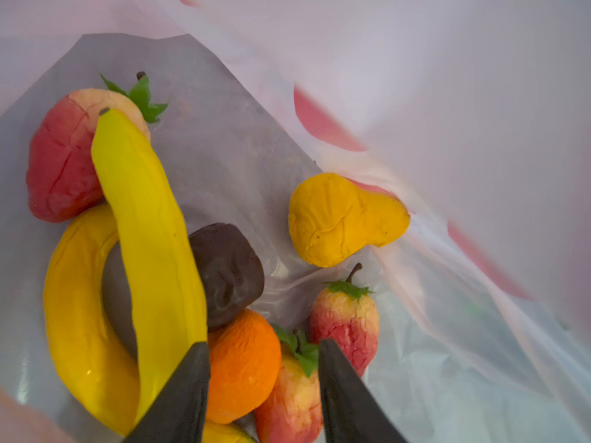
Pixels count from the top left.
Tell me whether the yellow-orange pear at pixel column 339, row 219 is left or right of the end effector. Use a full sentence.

To bring the tool in line with the yellow-orange pear at pixel column 339, row 219, nudge it right.

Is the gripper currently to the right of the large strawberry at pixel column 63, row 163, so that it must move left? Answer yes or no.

Yes

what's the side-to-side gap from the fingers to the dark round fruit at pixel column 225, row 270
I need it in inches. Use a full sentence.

The lateral shift required before the jaws line up with the dark round fruit at pixel column 225, row 270 is 0.7 in left.

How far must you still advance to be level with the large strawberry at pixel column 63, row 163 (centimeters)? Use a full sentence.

The axial distance from the jaws to the large strawberry at pixel column 63, row 163 is 5.9 cm.

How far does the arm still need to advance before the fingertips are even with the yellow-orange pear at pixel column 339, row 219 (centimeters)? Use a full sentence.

The along-axis distance from the fingertips to the yellow-orange pear at pixel column 339, row 219 works out to 8.7 cm.

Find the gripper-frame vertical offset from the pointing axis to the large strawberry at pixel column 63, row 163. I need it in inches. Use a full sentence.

The gripper's vertical error to the large strawberry at pixel column 63, row 163, expressed in its own frame, is 2.0 in up.

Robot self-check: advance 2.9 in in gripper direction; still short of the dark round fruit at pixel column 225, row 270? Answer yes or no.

No

